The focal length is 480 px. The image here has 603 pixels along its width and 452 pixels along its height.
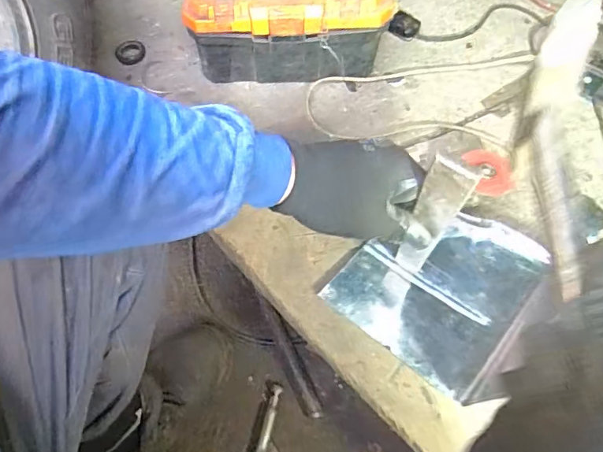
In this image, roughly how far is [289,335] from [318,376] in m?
0.070

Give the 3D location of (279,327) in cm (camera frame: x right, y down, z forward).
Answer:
(-3.5, 15.1, 74.5)

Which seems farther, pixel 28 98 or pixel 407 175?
pixel 407 175

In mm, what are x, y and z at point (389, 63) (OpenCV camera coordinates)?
(191, -356, 1052)

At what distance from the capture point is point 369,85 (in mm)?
1027

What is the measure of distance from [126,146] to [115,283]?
0.502ft

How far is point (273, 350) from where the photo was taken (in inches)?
29.88

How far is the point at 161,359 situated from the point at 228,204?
1.391 feet

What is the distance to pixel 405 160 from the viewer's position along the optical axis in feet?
1.303

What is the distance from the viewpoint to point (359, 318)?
48.0cm

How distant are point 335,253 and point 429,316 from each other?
107 millimetres

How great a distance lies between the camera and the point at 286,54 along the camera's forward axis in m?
0.930

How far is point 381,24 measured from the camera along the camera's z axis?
0.877 meters

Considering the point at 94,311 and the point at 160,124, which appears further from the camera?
the point at 94,311

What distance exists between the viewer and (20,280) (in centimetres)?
36.8

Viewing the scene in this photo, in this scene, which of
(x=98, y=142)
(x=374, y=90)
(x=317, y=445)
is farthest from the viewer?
(x=374, y=90)

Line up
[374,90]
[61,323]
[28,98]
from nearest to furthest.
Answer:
[28,98] → [61,323] → [374,90]

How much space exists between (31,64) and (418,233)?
331 mm

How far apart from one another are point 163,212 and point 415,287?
0.887 feet

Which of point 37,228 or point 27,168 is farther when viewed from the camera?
point 37,228

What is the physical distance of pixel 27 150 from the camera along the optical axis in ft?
0.922

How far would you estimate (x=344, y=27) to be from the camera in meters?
0.872

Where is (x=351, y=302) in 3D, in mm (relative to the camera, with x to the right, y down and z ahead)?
(46, 73, 482)
